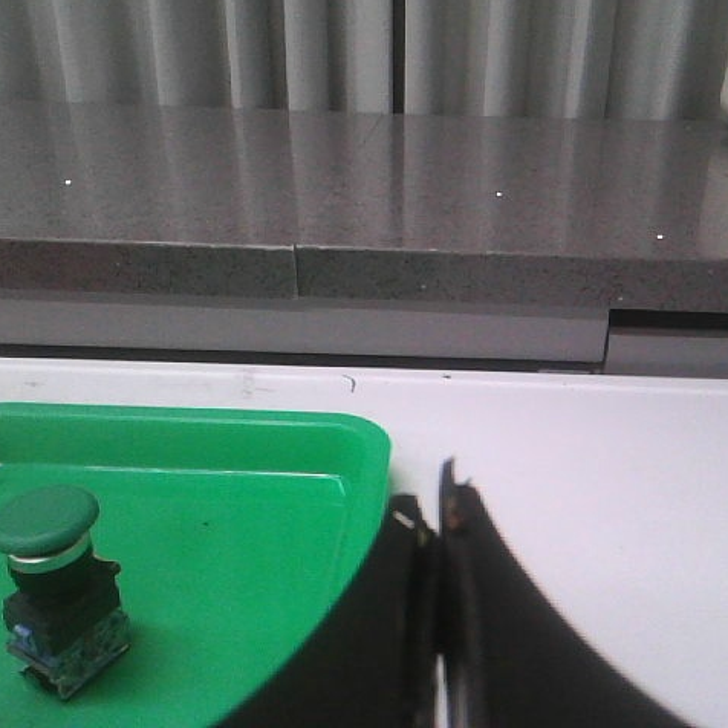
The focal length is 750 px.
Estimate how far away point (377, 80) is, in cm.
107.5
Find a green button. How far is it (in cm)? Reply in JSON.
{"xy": [52, 592], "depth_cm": 28.4}
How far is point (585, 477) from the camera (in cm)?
44.0
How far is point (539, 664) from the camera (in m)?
0.069
